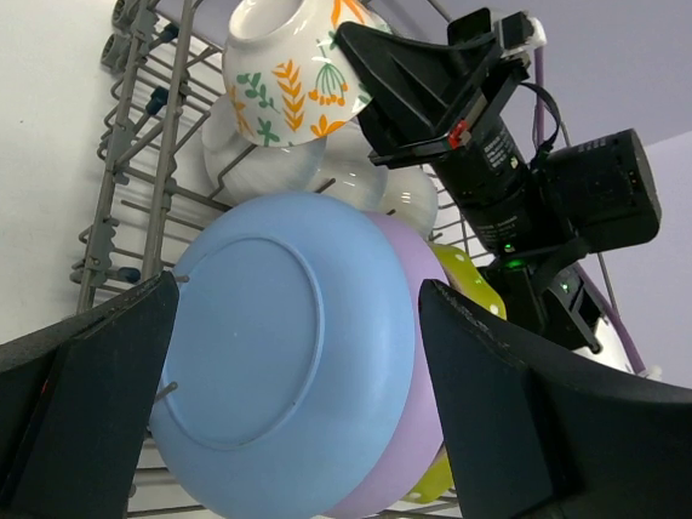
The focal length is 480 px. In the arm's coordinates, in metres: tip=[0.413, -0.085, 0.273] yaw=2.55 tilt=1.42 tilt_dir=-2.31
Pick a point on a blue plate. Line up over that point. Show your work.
Blue plate: at (280, 349)
Going straight down, the gripper lands at: (35, 379)
Offset right in the image ≈ 0.067 m
Offset up in the image ≈ 0.006 m
Image right, in the arm's axes = (cos(yaw), sin(yaw)) = (cos(2.55), sin(2.55)) = (-0.830, 0.558)
Image up, in the arm's axes = (-sin(yaw), cos(yaw)) = (-0.558, -0.830)
Move = offset right × image right + offset up × image up = 0.067 × (-0.830, 0.558) + 0.006 × (-0.558, -0.830) = (-0.059, 0.032) m
Goal = tip + move = (0.413, -0.085) + (-0.059, 0.032) = (0.354, -0.053) m
Distance to move = √((-0.059)² + 0.032²) = 0.067 m
Lined up to begin with (within 0.02 m)? 0.067 ≥ 0.02, so no
